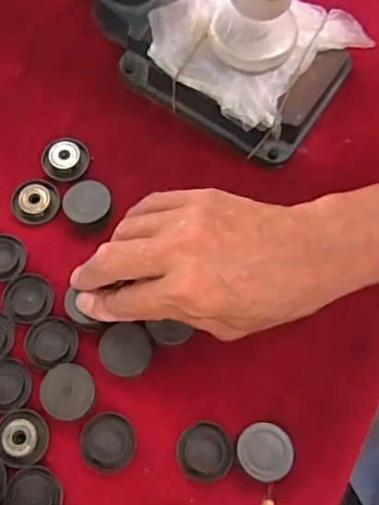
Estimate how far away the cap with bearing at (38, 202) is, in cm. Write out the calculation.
Endpoints: (11, 202), (60, 202)
True size ≈ 3.4 cm
Apparent size = 60 − 11 = 49 px
Focal length ≈ 550 px
Depth = focal length × true size / apparent size = 550 × 3.4 / 49 = 38.2 cm
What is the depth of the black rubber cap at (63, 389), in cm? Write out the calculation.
Endpoints: (67, 362), (67, 422)
True size ≈ 3.6 cm
Apparent size = 422 − 362 = 60 px
Depth = focal length × true size / apparent size = 550 × 3.6 / 60 = 33.0 cm
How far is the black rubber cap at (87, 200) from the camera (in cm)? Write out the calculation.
Endpoints: (62, 203), (112, 203)
True size ≈ 3.4 cm
Apparent size = 112 − 62 = 50 px
Depth = focal length × true size / apparent size = 550 × 3.4 / 50 = 37.4 cm
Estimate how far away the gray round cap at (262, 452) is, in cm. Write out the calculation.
Endpoints: (265, 421), (265, 483)
True size ≈ 3.7 cm
Apparent size = 483 − 421 = 62 px
Depth = focal length × true size / apparent size = 550 × 3.7 / 62 = 32.8 cm
